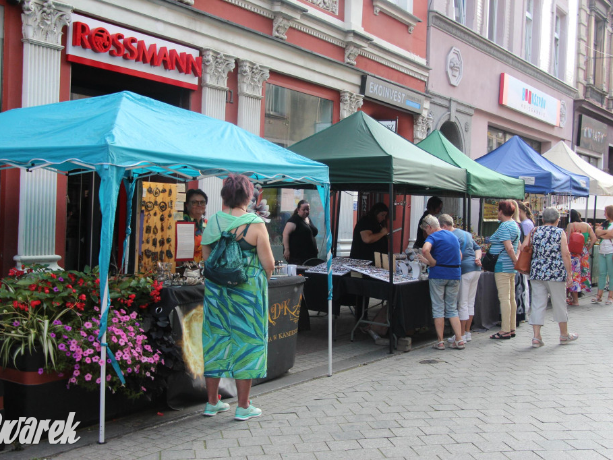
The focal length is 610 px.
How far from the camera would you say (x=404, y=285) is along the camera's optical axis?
715 centimetres

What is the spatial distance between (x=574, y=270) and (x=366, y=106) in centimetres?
524

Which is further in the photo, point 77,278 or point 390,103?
point 390,103

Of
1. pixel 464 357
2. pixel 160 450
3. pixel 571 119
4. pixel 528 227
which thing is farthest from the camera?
pixel 571 119

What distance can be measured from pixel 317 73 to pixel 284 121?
1.15 meters

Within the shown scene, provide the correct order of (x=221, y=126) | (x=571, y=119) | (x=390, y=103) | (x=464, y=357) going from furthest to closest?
(x=571, y=119), (x=390, y=103), (x=464, y=357), (x=221, y=126)

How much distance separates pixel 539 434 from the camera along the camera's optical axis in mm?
4405

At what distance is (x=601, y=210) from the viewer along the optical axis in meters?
19.4

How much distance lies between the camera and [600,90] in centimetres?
2422

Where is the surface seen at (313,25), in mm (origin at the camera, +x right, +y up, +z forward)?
(133, 3647, 10859)

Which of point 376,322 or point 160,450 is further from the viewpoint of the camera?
point 376,322

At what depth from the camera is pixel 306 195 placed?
11.9m

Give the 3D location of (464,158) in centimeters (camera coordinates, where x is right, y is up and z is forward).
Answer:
(260, 118, 995)

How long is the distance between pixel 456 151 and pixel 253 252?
6389 mm

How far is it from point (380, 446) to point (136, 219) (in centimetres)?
349

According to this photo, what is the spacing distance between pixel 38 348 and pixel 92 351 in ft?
1.14

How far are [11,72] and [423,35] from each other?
32.3 ft

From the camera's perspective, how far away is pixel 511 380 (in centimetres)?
591

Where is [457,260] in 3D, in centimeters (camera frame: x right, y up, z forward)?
(177, -36, 710)

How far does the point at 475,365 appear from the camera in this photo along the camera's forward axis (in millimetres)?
6540

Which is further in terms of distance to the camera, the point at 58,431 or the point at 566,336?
the point at 566,336

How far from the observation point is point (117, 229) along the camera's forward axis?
8.26 meters

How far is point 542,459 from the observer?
393 cm
